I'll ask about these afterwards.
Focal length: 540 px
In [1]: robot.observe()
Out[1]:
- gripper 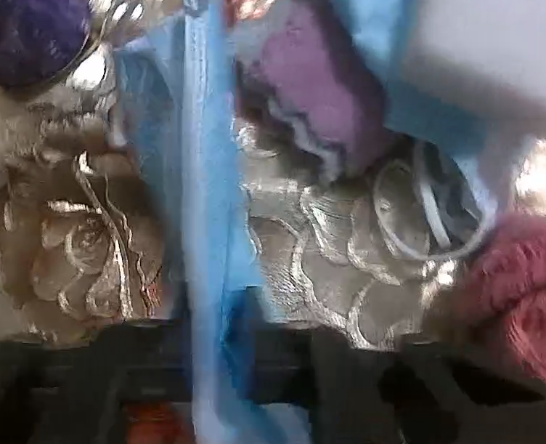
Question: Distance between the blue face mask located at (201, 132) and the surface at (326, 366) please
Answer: ~6.1 cm

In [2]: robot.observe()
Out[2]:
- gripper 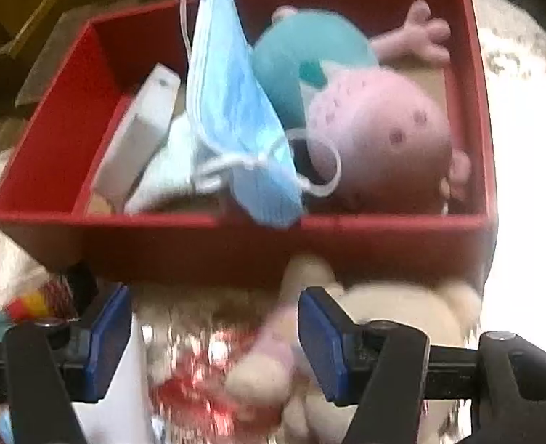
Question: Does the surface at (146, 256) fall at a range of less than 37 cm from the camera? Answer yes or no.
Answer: Yes.

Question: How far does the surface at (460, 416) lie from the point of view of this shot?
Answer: Somewhere near 23.4 cm.

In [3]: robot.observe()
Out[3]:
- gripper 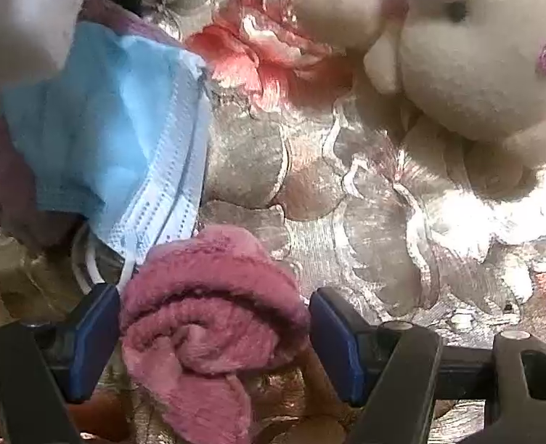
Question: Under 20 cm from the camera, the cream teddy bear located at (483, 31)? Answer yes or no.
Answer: Yes.

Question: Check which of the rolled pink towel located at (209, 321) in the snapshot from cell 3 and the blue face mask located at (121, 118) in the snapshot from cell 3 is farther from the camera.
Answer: The farther one is the blue face mask.

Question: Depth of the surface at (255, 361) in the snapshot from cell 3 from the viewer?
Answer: Roughly 15.1 cm from the viewpoint.

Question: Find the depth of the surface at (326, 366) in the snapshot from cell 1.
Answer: Estimated at 8.3 cm.

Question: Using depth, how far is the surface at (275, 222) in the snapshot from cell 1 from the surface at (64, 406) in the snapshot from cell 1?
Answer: Approximately 11.5 cm.

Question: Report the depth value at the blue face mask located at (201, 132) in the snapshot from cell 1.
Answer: That's 11.8 cm.

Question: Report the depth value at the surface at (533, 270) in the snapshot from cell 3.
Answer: 17.0 cm, roughly.

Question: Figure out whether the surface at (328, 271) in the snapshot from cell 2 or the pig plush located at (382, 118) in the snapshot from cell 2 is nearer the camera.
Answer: The closer one is the pig plush located at (382, 118) in the snapshot from cell 2.

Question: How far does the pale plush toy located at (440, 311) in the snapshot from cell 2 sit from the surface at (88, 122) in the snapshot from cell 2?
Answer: About 28.9 cm.

